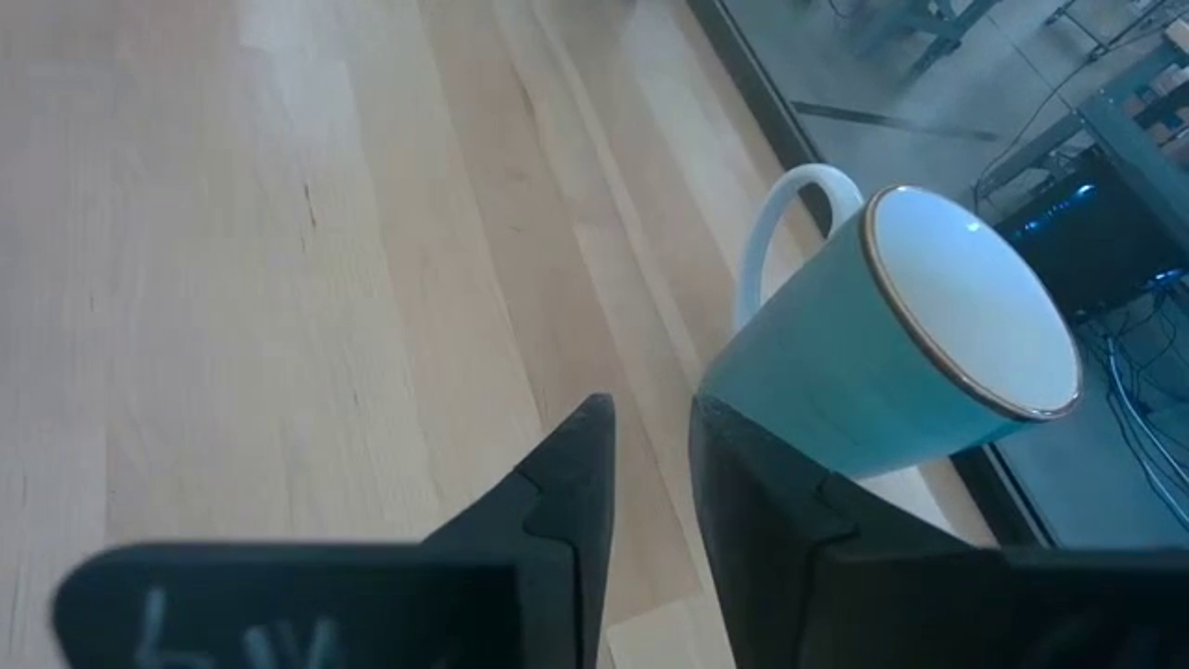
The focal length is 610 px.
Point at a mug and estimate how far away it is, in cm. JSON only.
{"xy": [901, 355], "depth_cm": 19.1}
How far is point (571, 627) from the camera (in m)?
0.067
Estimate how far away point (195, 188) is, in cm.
23.4
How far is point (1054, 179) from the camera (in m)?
2.311
